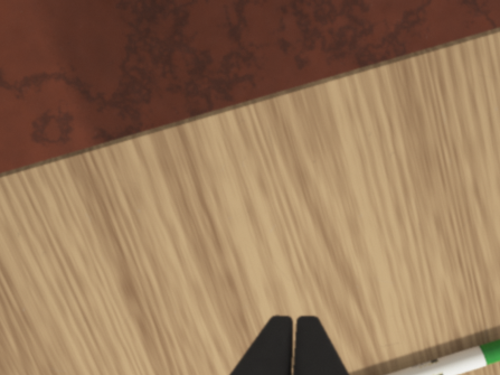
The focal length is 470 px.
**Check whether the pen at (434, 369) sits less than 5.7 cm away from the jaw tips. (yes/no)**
no

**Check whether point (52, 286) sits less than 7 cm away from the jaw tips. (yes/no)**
no

